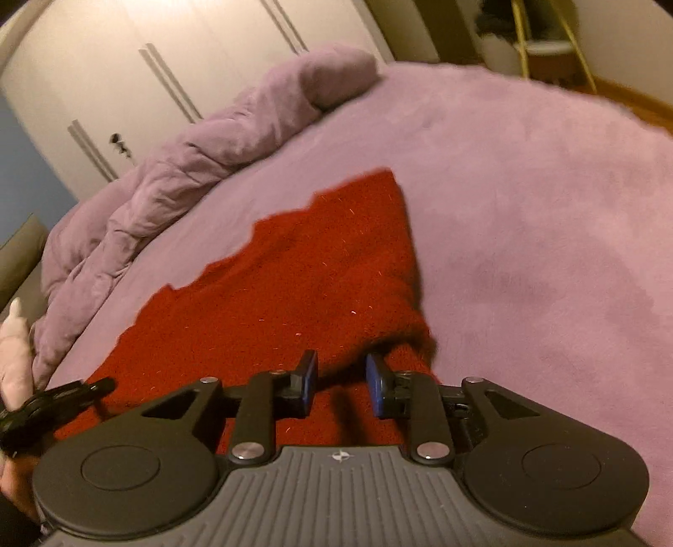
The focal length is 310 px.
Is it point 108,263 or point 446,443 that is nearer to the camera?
point 446,443

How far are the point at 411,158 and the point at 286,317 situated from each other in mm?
235

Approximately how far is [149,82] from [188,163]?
1.431 meters

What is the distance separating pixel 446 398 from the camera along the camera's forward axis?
8.4cm

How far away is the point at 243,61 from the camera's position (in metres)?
1.470

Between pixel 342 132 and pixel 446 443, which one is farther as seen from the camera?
pixel 342 132

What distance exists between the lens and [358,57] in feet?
2.032

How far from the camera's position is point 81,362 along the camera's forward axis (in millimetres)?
507

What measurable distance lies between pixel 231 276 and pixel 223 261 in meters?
0.079

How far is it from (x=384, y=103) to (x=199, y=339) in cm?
53.5

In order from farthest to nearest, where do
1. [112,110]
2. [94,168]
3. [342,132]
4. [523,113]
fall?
[94,168], [112,110], [342,132], [523,113]

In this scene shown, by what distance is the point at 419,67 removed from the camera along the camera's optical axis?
67.6 centimetres

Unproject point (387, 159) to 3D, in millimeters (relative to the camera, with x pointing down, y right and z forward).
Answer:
(-156, 57, 364)

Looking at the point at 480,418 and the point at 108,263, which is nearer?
the point at 480,418

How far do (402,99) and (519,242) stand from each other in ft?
1.461

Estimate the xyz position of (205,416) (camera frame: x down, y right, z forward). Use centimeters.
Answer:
(3.3, -3.5, 7.0)

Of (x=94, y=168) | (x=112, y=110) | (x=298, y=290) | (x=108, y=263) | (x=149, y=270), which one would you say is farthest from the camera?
(x=94, y=168)

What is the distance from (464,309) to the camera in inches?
7.22

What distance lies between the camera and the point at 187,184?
2.391ft

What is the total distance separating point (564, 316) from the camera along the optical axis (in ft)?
0.465

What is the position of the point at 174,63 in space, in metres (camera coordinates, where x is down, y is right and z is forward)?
(-1.363, -1.026, 1.364)

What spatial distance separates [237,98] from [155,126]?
1.075 meters

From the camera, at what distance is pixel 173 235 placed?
668 mm
